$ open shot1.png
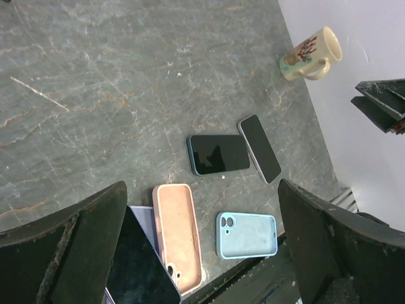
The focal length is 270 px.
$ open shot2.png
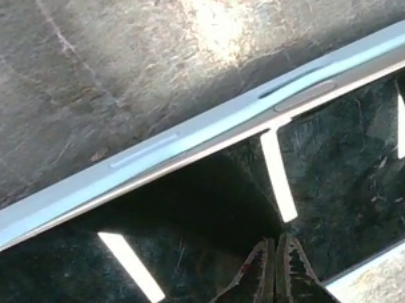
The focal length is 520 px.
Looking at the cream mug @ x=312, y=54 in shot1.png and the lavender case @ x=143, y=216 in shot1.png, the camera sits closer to the lavender case.
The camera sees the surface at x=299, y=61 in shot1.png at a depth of 68.1 cm.
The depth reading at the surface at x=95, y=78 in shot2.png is 12.8 cm.
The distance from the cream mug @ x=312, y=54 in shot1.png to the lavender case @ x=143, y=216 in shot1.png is 56.7 cm.
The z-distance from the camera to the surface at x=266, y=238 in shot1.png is 51.4 cm.
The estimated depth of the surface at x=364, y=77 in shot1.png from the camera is 73.2 cm.
